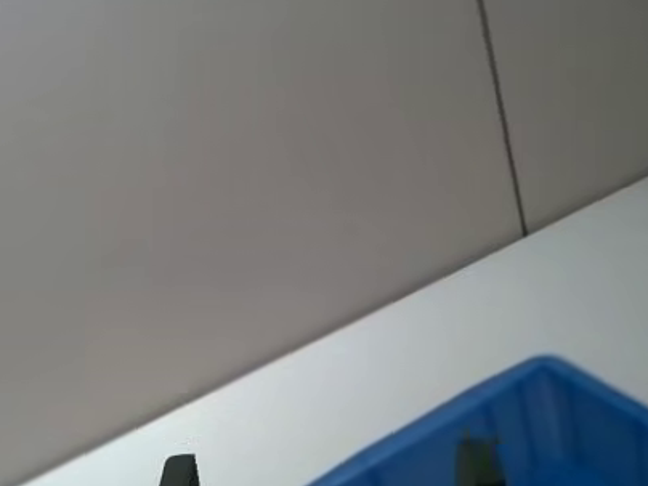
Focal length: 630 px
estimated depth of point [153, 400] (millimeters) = 540
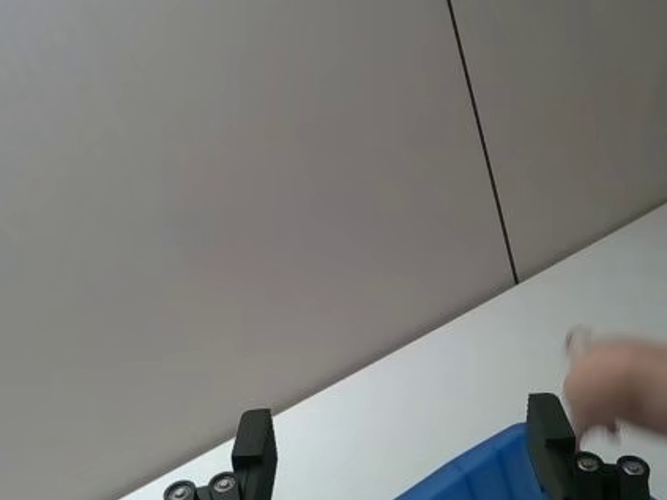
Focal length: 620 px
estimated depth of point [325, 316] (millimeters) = 573
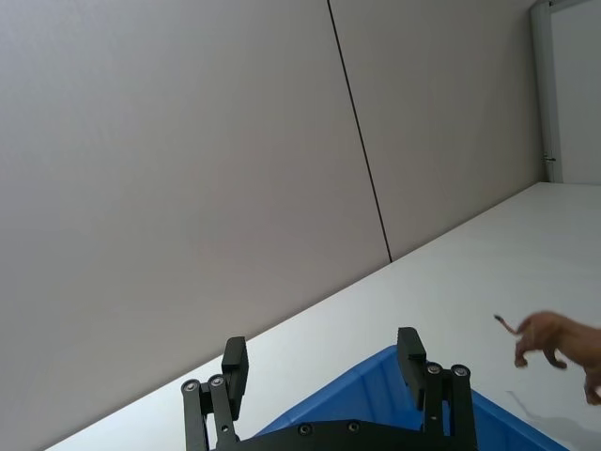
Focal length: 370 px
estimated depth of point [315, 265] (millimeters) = 593
